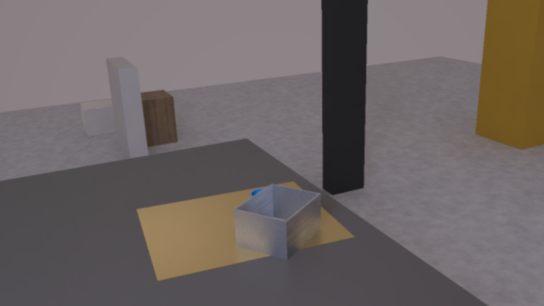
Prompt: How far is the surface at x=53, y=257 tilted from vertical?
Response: around 90 degrees

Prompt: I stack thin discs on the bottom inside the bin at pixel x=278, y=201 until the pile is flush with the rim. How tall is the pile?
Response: around 7.0cm

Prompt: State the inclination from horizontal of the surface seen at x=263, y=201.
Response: around 90 degrees

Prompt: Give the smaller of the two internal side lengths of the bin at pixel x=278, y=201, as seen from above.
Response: around 10.2cm

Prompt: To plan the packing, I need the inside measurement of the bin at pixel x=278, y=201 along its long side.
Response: around 12.4cm

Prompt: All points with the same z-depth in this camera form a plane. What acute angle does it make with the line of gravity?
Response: around 19 degrees

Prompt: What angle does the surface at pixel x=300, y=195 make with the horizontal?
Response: around 90 degrees

